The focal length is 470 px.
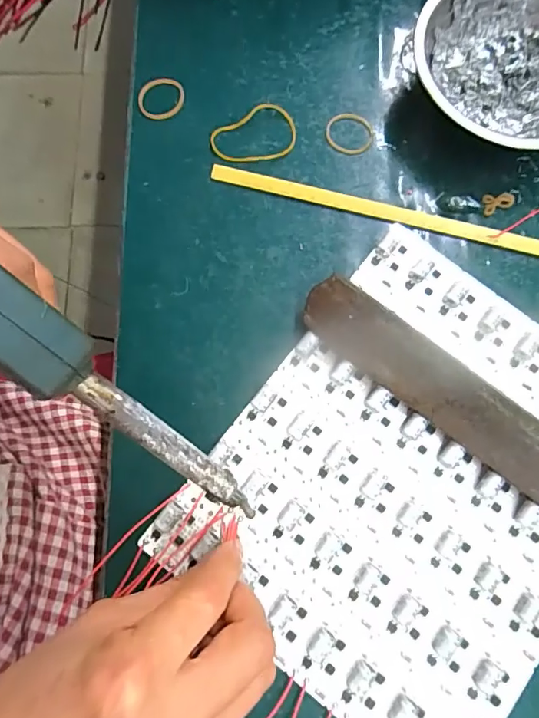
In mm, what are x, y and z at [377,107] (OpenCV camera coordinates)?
(72, -168, 307)

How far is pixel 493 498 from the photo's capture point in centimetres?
25.9

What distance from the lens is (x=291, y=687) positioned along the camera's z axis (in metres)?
0.24

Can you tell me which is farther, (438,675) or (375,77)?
(375,77)

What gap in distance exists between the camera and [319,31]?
31.9 centimetres

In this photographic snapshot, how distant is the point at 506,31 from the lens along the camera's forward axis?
0.993 feet

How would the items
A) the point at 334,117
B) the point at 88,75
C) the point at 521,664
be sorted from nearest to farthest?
the point at 521,664 < the point at 334,117 < the point at 88,75

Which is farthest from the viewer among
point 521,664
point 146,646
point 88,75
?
point 88,75

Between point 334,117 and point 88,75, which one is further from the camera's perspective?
point 88,75

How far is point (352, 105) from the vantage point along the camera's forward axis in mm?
309

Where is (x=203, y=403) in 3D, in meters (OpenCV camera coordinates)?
(-0.037, 0.025, 0.275)

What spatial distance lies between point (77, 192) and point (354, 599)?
3.788 ft

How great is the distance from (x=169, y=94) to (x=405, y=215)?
0.18m

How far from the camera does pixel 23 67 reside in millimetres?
1138

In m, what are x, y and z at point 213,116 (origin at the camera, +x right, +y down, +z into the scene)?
(-0.036, -0.159, 0.309)

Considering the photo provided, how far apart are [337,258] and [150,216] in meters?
0.12

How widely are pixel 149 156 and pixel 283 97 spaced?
0.10m

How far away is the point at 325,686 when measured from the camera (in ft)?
0.80

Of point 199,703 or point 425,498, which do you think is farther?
point 425,498

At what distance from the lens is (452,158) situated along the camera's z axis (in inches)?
11.83

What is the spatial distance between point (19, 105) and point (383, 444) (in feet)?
4.25

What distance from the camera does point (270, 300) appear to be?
11.27 inches

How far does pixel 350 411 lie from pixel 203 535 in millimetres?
104
